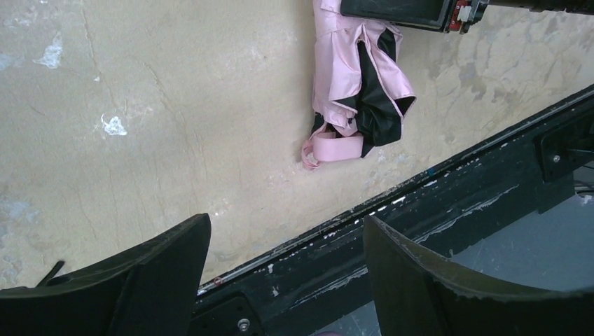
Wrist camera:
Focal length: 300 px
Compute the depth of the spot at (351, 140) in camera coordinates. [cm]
29.1 centimetres.
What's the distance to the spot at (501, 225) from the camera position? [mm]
407 millimetres.
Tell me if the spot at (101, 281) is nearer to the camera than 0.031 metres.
Nope.
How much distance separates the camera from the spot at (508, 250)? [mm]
422 millimetres.
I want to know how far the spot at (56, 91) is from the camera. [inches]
9.8 inches.
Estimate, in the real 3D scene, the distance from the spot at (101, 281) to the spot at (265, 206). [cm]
25.3 centimetres.
